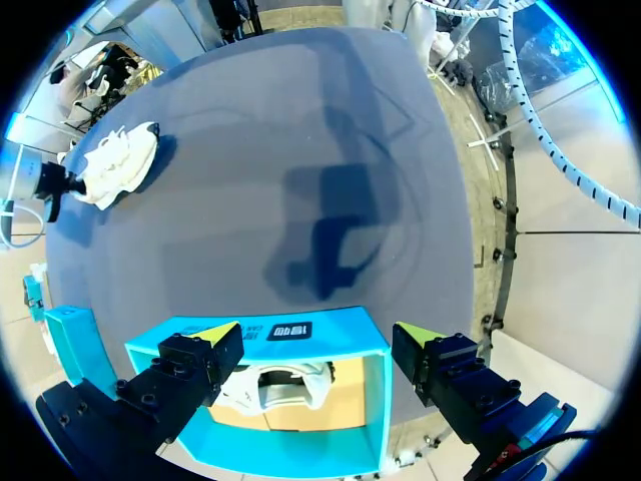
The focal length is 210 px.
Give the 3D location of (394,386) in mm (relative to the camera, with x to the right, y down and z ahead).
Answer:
(148, 278, 332)

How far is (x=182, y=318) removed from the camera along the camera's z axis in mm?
324

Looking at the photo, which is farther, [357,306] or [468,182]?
[468,182]

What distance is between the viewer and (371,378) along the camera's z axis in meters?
0.273

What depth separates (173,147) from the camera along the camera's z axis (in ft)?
1.061

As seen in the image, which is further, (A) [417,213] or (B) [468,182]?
(B) [468,182]

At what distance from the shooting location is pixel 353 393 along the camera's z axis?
0.328m

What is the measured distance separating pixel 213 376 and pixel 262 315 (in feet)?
0.902

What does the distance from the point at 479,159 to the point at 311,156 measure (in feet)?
4.797

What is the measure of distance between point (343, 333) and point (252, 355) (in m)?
0.110

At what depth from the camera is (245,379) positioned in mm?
221

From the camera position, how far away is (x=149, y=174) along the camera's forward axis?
32.4 cm

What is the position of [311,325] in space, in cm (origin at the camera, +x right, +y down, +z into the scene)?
(-1.0, 11.0, 27.7)

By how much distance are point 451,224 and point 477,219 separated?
113.2 centimetres

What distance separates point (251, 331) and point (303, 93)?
0.412 m

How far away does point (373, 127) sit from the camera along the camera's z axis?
324 mm

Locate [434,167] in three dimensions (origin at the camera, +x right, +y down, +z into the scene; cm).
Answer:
(20.9, -14.1, 32.5)

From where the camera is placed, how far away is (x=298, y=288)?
0.329 m

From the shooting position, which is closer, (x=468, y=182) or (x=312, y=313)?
(x=312, y=313)

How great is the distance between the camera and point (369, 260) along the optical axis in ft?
1.077

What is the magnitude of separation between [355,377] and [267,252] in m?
0.271
